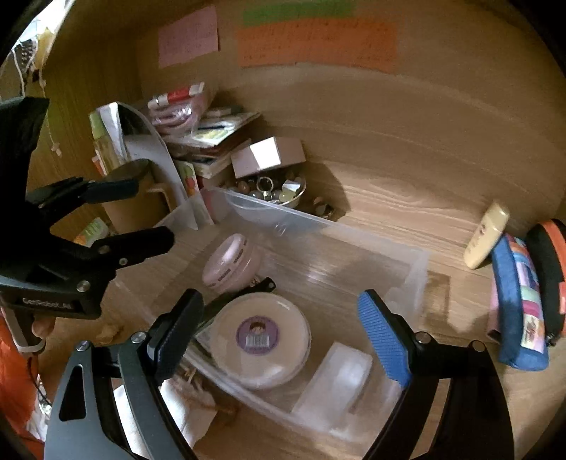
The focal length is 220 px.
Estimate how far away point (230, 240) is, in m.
0.214
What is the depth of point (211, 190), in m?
0.258
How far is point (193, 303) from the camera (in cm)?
9.7
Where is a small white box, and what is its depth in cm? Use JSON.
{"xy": [269, 156], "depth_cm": 24.1}
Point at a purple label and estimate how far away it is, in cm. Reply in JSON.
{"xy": [258, 340], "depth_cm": 13.1}
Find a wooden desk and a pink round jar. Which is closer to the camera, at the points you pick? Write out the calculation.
Wooden desk: at (407, 198), depth ≈ 26.3 cm
Pink round jar: at (230, 262), depth ≈ 18.9 cm
Comparison: 18.9 < 26.3
Closer to the camera: pink round jar
